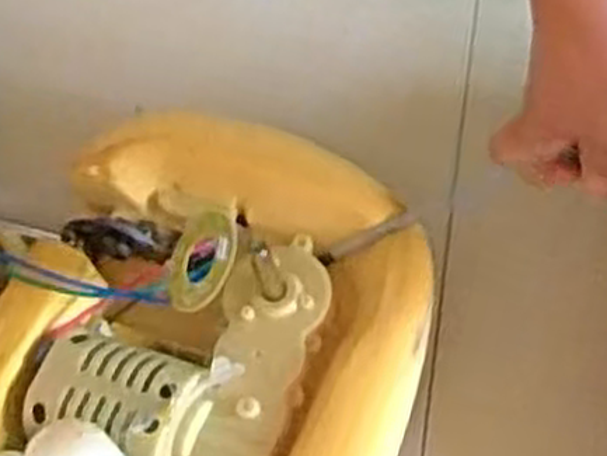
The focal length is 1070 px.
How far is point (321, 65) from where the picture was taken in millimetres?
628

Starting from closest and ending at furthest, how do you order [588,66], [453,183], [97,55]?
1. [588,66]
2. [453,183]
3. [97,55]

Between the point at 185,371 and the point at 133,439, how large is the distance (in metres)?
0.037

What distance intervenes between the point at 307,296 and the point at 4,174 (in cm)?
20.7

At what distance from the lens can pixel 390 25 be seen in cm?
62.7

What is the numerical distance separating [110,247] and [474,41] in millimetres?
233

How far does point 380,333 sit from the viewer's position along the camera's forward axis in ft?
1.584

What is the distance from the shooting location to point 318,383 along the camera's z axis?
0.496m

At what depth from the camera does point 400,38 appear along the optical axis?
0.623 meters

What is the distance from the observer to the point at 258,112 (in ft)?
2.033

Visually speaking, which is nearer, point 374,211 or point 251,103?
point 374,211

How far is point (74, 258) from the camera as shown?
519 mm

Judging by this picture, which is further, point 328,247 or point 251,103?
point 251,103

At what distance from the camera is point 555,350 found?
0.558 meters

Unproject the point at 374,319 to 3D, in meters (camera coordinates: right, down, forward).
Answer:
(0.033, 0.042, 0.487)

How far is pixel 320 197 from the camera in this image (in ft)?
1.734

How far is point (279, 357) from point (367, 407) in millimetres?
49

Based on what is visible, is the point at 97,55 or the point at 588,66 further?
the point at 97,55

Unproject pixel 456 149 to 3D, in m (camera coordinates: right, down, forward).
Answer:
(0.084, -0.043, 0.581)

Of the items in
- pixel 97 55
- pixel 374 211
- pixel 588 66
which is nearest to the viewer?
pixel 588 66

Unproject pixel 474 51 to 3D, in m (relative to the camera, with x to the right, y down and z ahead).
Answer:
(0.098, -0.101, 0.603)

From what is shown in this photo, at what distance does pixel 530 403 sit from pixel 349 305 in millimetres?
116
